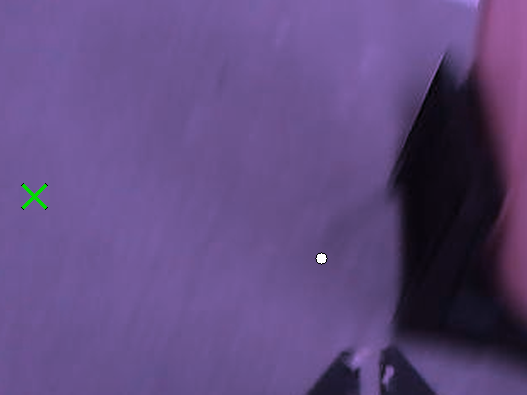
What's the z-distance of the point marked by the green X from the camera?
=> The point marked by the green X lies at roughly 349mm from the camera.
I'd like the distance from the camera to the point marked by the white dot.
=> The estimated depth of the point marked by the white dot from the camera is 362mm.
